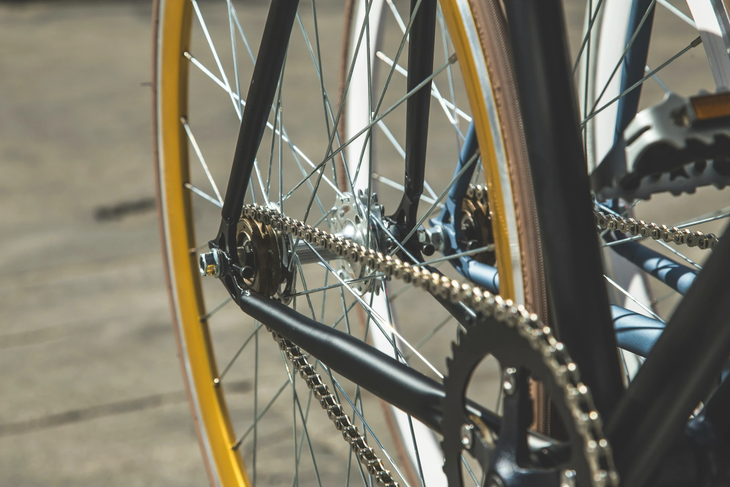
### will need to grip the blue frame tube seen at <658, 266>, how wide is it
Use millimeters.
21

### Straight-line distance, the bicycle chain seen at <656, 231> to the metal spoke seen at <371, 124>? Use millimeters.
248

